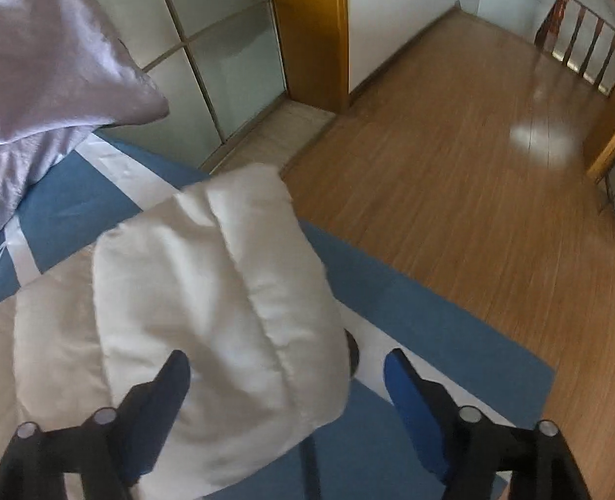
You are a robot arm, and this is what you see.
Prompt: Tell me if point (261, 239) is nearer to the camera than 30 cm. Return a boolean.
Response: true

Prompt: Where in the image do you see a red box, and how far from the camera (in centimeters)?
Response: not visible

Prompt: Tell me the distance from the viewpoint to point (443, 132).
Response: 120.1 cm

